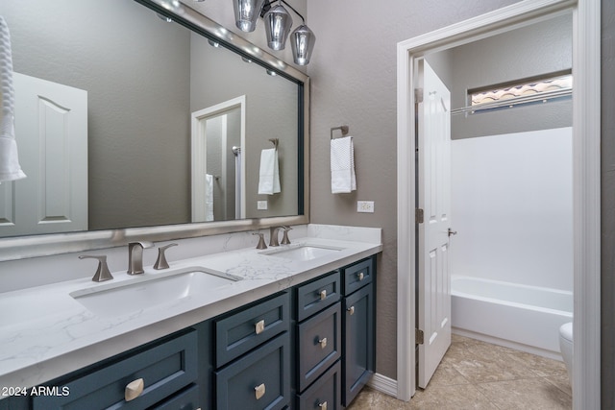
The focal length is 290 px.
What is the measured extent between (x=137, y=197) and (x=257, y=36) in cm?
119

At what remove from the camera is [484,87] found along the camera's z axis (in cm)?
305

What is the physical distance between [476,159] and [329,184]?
1.94 meters

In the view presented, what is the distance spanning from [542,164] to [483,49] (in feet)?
4.33

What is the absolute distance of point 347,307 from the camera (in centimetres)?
152

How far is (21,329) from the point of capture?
2.16 feet

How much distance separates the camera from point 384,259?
5.98ft

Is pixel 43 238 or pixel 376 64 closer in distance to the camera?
pixel 43 238

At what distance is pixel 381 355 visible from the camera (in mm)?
1818

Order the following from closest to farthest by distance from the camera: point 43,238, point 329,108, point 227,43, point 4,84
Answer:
point 4,84
point 43,238
point 227,43
point 329,108

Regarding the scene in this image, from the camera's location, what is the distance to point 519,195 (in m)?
2.83

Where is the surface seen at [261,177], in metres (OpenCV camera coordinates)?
(-0.30, -0.18, 1.90)

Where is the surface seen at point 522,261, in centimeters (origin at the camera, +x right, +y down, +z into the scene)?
(207, 55, 281)

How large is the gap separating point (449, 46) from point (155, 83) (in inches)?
61.1

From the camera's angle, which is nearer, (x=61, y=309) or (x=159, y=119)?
(x=61, y=309)

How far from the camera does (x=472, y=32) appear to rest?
151 centimetres

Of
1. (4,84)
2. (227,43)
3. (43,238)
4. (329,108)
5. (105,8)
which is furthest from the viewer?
(329,108)

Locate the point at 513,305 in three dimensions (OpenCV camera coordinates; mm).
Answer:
(1601, 784, 2268)

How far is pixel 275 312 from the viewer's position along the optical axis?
1069mm

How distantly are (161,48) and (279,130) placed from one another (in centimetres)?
84

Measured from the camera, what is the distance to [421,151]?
1.76 metres

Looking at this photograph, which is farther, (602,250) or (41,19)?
(602,250)

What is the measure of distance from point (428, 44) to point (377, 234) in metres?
1.13
